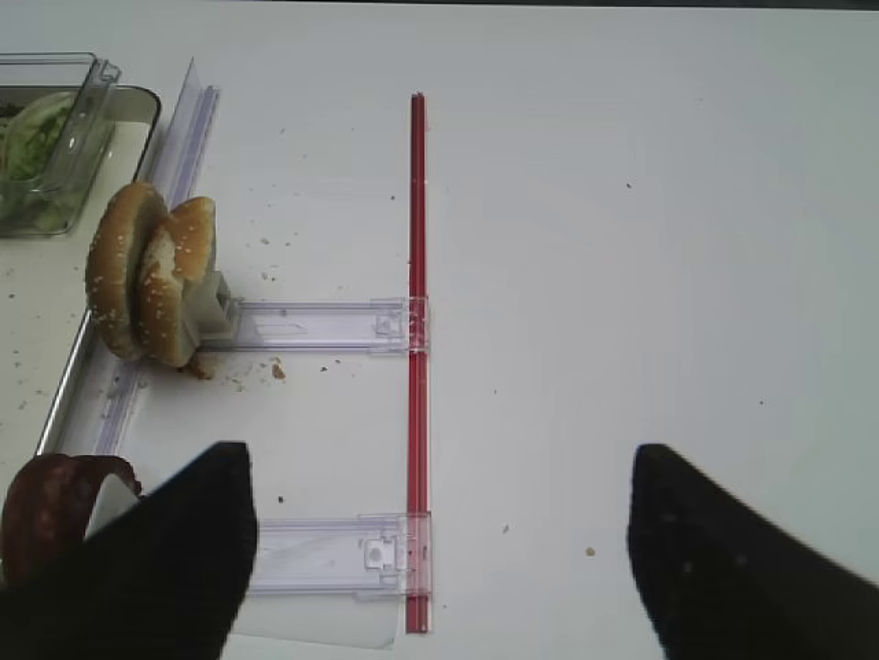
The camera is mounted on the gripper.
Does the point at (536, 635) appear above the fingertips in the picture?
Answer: no
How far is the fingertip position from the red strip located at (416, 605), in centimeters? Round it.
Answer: 22
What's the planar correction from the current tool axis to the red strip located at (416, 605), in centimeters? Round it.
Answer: left by 1 and down by 17
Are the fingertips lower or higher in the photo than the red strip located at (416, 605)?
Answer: higher
